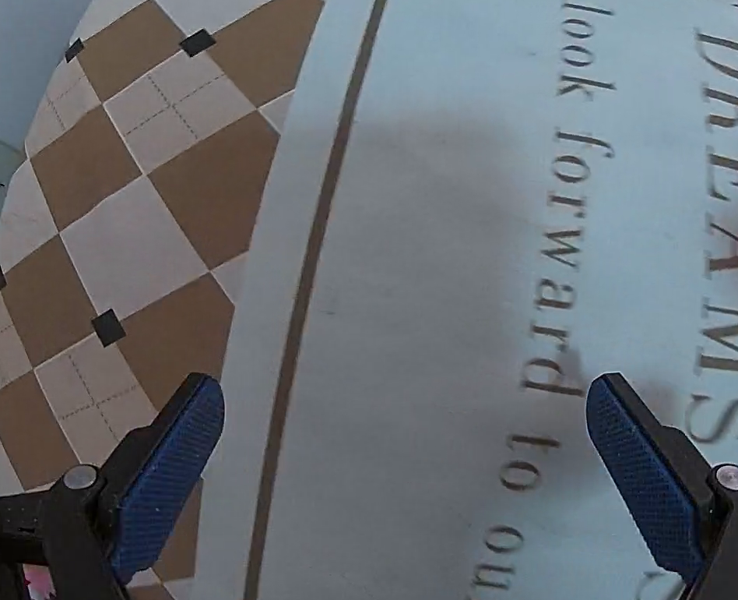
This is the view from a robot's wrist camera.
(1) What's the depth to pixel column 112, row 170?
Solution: 17.0 cm
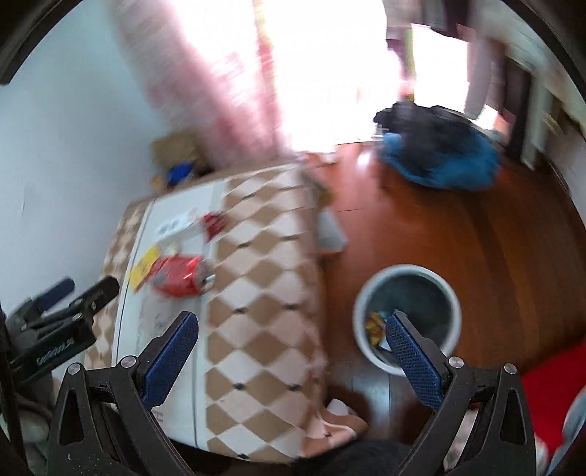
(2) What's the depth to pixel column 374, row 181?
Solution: 98.1 cm
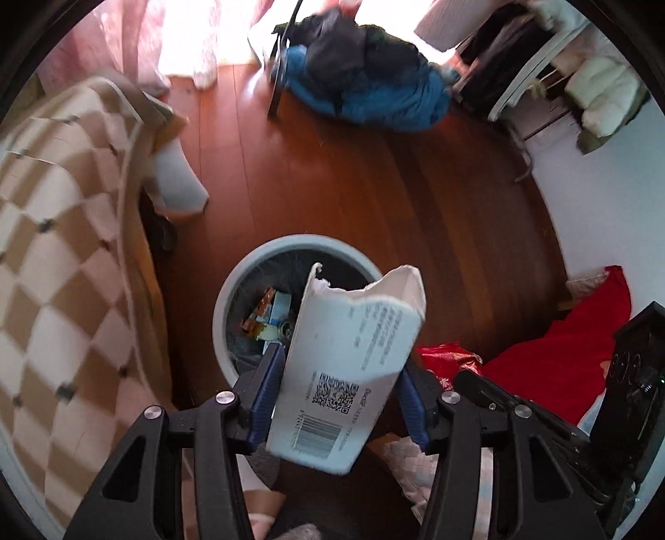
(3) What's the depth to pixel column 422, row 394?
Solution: 8.5 cm
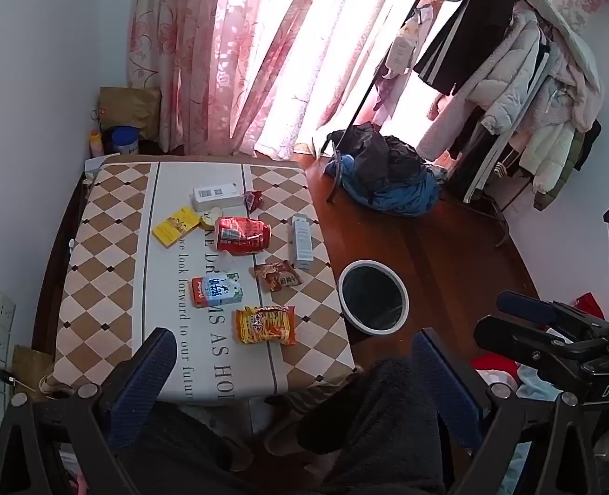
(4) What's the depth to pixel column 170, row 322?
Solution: 46.1 cm
